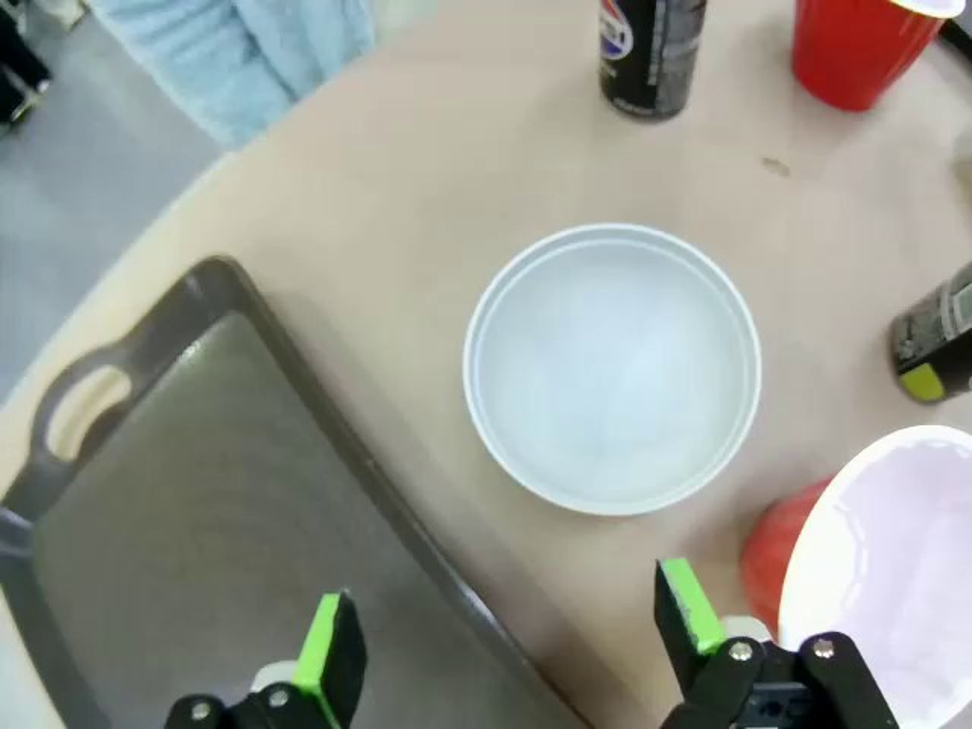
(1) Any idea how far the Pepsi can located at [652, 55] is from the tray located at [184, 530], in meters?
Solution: 0.337 m
